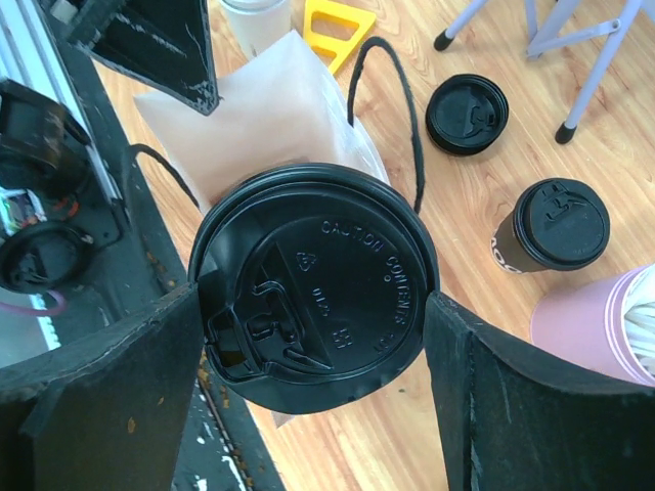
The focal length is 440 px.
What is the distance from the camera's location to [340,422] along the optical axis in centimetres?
46.9

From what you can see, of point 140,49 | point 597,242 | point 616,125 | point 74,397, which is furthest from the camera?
point 616,125

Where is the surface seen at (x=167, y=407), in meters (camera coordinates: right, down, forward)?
(-0.041, 0.042, 0.114)

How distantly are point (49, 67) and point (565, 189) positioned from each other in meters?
0.633

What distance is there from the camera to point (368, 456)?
1.512 ft

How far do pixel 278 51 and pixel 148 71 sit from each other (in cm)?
8.2

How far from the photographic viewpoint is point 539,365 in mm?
80

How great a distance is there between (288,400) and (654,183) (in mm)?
588

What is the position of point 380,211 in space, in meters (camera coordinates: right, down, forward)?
(0.016, -0.011, 0.137)

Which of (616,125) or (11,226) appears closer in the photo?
(11,226)

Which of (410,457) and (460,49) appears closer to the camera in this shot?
(410,457)

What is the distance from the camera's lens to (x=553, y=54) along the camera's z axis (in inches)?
22.89

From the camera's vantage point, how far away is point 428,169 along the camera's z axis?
0.540 m

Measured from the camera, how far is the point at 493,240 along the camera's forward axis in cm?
49.5

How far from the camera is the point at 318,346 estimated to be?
14.5 centimetres

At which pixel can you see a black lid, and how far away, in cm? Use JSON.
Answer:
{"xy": [316, 257], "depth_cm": 13.8}

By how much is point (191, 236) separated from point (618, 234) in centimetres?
51.0

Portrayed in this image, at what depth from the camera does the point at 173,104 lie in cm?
27.0
